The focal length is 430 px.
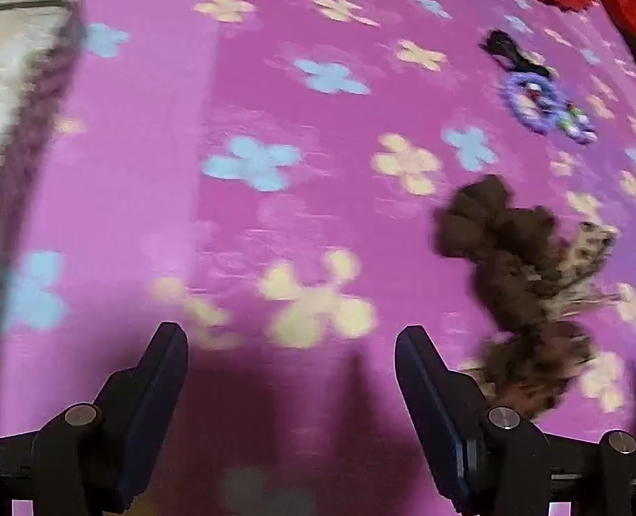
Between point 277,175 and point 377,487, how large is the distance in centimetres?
14.1

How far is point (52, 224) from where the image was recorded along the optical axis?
0.151 metres

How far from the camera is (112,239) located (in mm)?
157

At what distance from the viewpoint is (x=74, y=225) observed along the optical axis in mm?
154

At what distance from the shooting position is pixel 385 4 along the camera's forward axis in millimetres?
325

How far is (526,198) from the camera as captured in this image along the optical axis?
243mm

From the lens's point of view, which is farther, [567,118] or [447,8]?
[447,8]

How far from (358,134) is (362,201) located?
0.151 ft

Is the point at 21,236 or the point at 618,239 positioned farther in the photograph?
the point at 618,239

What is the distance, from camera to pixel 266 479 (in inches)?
5.19

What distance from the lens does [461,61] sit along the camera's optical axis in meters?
0.307

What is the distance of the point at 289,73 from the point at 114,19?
0.405ft

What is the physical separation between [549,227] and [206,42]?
218 mm

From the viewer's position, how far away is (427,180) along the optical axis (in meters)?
0.223

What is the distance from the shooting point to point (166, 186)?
0.176 m

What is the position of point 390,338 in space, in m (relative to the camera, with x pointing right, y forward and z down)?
(0.029, 0.171, 0.033)

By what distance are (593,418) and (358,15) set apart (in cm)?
31.9

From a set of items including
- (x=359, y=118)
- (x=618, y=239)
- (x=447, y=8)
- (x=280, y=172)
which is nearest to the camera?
(x=280, y=172)

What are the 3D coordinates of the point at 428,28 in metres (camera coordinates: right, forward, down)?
(0.099, 0.324, -0.196)

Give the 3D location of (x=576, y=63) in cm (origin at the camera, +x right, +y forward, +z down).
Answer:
(32.2, 41.7, -23.1)

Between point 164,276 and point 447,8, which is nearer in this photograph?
point 164,276

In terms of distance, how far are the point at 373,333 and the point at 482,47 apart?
0.305 meters

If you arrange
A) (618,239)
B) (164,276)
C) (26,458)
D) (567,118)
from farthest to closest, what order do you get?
(567,118)
(618,239)
(164,276)
(26,458)
